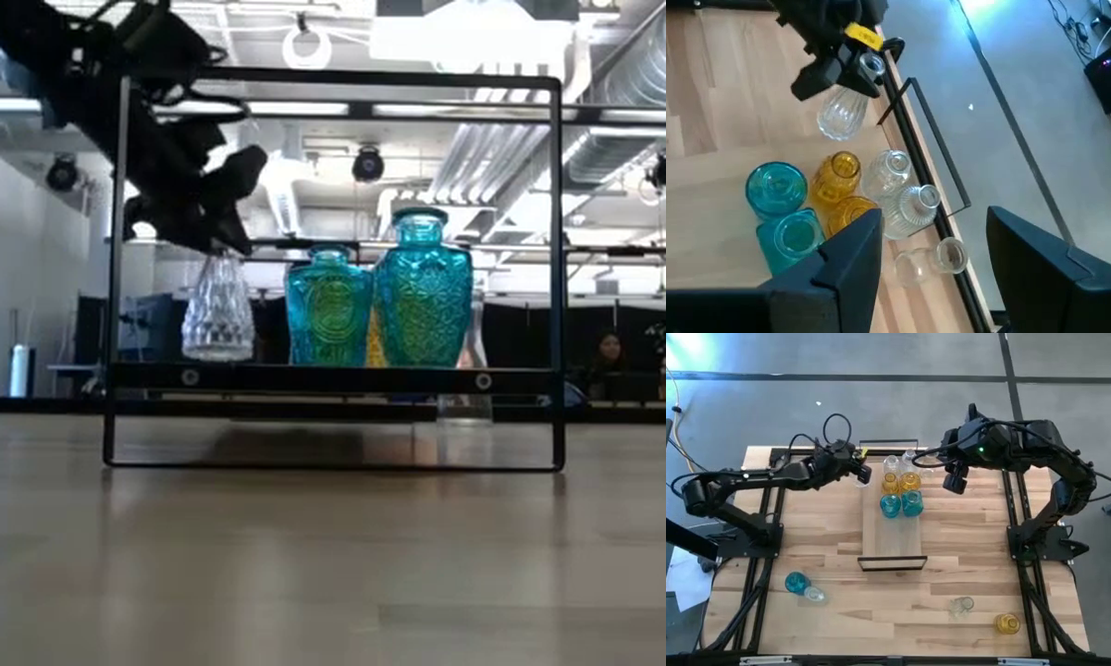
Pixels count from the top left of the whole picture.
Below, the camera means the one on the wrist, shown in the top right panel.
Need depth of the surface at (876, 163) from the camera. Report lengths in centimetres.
Depth: 45.7 centimetres.

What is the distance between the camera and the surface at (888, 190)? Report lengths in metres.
0.450 metres.

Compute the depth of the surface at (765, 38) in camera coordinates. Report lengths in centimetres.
61.7 centimetres from the camera.

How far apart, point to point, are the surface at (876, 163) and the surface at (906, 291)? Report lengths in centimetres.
Roughly 22.1 centimetres in a straight line.

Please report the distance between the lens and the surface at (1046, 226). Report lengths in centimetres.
It's 178.7 centimetres away.

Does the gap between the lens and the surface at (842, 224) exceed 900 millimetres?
No

